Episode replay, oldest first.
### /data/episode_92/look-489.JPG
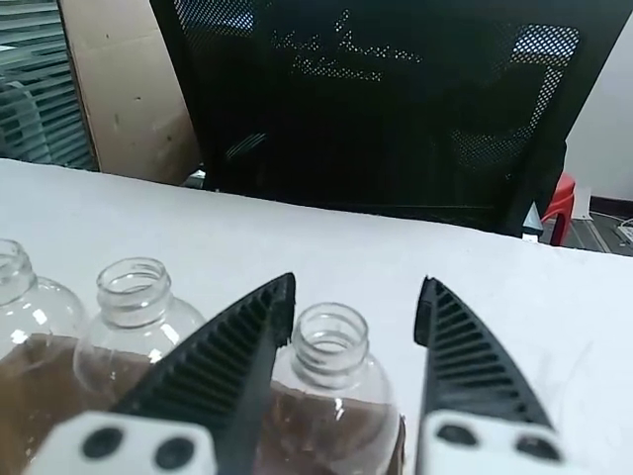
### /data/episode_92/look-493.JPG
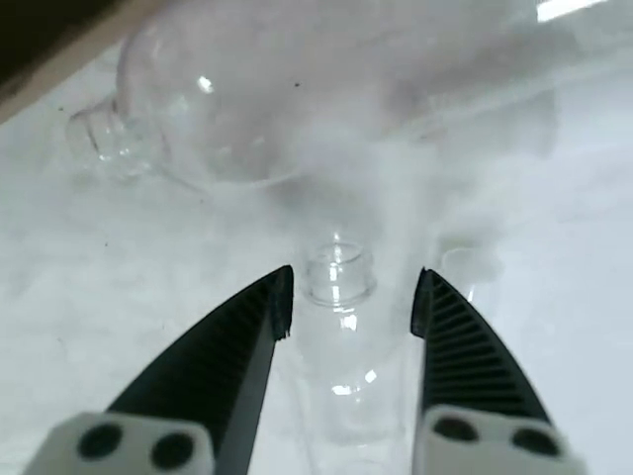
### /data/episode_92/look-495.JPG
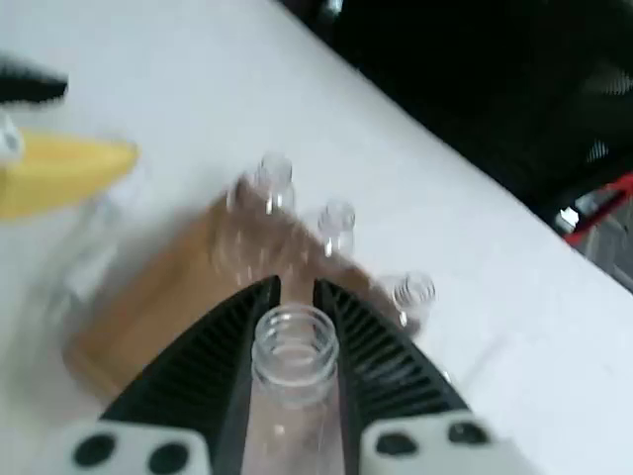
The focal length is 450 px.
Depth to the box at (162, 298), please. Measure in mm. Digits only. 318
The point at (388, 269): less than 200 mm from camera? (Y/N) N
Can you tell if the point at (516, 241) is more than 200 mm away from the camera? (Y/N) Y
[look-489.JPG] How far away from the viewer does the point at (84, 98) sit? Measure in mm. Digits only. 835
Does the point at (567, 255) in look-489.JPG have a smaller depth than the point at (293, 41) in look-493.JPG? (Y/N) N
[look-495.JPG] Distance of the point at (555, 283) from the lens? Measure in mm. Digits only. 456
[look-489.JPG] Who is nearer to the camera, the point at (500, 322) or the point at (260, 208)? point at (500, 322)
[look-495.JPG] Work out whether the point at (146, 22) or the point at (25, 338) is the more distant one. point at (146, 22)
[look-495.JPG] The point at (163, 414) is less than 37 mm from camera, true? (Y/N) N
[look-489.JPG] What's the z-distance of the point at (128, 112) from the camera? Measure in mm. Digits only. 947
